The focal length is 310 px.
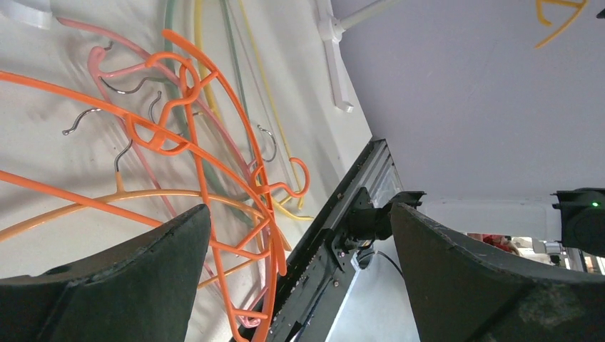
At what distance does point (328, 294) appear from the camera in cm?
53.4

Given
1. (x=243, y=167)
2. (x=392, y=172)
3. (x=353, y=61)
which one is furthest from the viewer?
(x=392, y=172)

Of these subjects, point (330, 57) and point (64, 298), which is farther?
point (330, 57)

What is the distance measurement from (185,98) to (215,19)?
0.170 meters

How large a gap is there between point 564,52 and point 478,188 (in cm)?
35.3

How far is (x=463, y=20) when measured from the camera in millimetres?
627

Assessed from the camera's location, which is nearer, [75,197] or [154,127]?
[75,197]

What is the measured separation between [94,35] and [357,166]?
22.07 inches

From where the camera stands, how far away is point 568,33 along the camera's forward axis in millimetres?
566

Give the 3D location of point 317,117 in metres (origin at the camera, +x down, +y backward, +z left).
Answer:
(-0.106, -0.600, -0.026)

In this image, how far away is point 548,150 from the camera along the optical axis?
0.680 meters

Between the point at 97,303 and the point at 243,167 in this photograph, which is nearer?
the point at 97,303

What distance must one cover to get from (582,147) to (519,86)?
0.624 ft

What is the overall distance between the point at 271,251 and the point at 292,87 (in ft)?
0.977

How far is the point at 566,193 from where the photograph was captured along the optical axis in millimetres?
441

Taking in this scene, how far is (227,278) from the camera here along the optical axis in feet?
1.259

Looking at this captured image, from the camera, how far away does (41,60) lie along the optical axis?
0.266m

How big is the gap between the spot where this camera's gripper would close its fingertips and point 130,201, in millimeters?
234

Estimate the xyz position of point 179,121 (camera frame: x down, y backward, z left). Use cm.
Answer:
(-6.0, -36.2, 14.8)

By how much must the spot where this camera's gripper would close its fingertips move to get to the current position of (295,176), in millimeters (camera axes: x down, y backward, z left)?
(-11, -354, 13)

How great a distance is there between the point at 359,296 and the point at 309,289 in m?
0.169

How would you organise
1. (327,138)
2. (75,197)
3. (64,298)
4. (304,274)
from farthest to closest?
(327,138), (304,274), (75,197), (64,298)

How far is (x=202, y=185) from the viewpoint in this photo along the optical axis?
33.5 cm

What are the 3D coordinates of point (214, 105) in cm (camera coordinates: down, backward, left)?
(-8.5, -39.2, 11.5)

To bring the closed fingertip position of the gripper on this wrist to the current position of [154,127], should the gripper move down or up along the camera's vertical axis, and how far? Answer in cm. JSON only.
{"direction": "up", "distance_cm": 6.1}

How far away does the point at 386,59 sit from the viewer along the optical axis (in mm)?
738

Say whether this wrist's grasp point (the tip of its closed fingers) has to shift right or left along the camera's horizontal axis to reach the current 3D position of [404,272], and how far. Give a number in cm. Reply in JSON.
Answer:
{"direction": "right", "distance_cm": 4.4}
